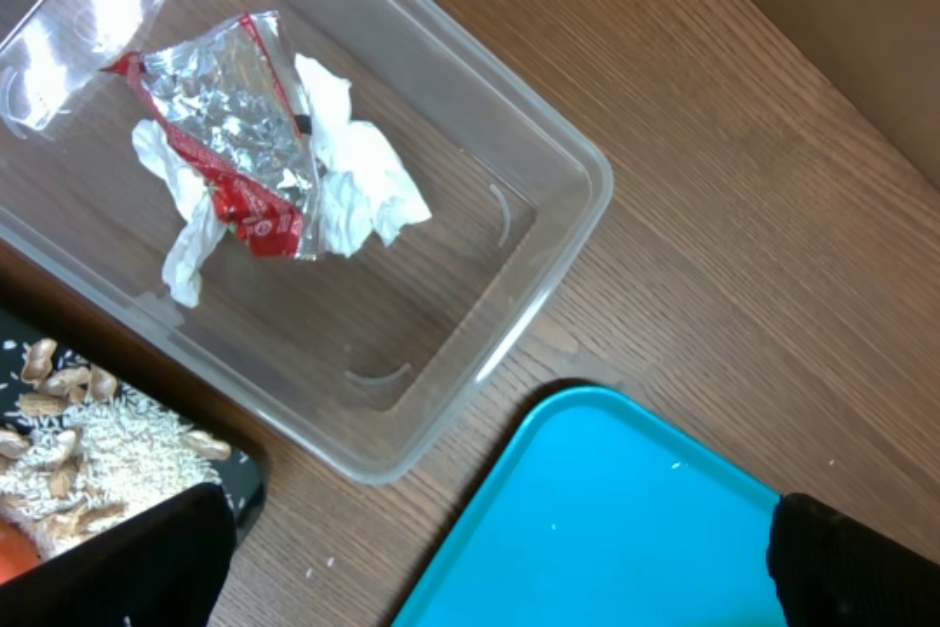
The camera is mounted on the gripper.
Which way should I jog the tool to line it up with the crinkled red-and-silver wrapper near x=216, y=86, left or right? left
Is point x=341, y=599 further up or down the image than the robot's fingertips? down
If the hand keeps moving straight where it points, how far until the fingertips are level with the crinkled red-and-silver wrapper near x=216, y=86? 220 mm
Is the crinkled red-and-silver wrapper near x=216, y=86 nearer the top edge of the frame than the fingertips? yes
